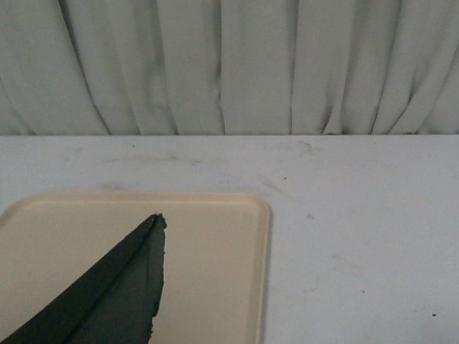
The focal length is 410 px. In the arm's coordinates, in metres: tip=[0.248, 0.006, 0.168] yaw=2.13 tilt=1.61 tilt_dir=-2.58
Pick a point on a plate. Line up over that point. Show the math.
Plate: at (205, 275)
Going straight down, the gripper lands: below the picture
Error right in the picture ≈ -0.089 m
Error up in the picture ≈ 0.210 m
Picture right, in the arm's axes = (cos(yaw), sin(yaw)) = (cos(2.13), sin(2.13)) = (-0.531, 0.848)
Picture up, in the arm's axes = (-sin(yaw), cos(yaw)) = (-0.848, -0.531)
Move = error right × picture right + error up × picture up = -0.089 × (-0.531, 0.848) + 0.210 × (-0.848, -0.531) = (-0.131, -0.187) m
Target = tip + move = (0.248, 0.006) + (-0.131, -0.187) = (0.117, -0.181) m
Distance to move = √((-0.131)² + (-0.187)²) = 0.228 m
Lined up to begin with (within 0.02 m)? 0.228 ≥ 0.02, so no
